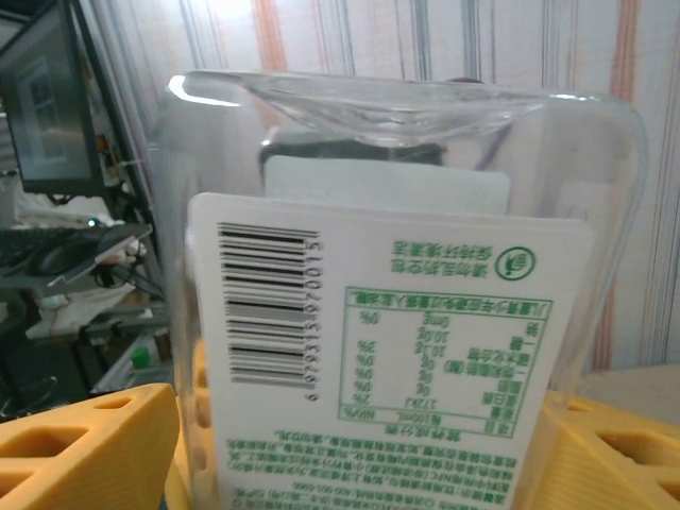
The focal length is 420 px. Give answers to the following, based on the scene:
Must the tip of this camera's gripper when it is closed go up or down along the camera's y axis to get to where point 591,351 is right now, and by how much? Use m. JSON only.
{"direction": "down", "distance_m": 0.156}

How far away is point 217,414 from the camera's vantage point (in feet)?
0.230

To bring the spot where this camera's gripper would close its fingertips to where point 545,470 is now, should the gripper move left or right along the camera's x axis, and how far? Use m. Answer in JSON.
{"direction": "right", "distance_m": 0.035}

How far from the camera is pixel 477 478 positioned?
0.225 ft

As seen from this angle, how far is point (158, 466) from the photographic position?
84 mm

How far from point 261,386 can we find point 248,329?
1.0 cm

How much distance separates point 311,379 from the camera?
66 millimetres

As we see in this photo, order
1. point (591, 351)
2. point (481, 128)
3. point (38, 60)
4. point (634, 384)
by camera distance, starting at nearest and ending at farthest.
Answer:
point (481, 128) → point (38, 60) → point (634, 384) → point (591, 351)

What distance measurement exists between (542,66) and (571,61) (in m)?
0.043

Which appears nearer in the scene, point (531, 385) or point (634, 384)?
point (531, 385)

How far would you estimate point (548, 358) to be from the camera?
6.1 cm

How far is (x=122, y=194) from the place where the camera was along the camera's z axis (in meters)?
0.664

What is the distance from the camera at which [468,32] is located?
0.614 meters

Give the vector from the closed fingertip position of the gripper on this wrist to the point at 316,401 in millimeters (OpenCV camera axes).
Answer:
(-4, -10, -27)

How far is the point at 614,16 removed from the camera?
60.3cm

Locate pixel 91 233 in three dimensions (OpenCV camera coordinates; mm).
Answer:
(-372, -29, 630)

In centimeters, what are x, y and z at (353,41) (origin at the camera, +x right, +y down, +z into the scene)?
(2.3, -31.4, 62.2)

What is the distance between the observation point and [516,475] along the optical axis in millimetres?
68

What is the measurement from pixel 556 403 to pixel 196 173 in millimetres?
66

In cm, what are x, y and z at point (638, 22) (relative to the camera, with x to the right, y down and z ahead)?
(43.7, -33.4, 60.5)

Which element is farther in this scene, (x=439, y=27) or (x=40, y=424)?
(x=439, y=27)

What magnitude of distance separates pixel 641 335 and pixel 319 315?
3.062 feet

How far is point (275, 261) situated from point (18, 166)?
798 millimetres

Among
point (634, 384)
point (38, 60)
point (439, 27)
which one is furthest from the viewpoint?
point (634, 384)

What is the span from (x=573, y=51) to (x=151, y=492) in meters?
0.750

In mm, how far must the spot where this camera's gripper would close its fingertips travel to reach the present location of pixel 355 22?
638

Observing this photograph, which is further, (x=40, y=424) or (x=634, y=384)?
(x=634, y=384)
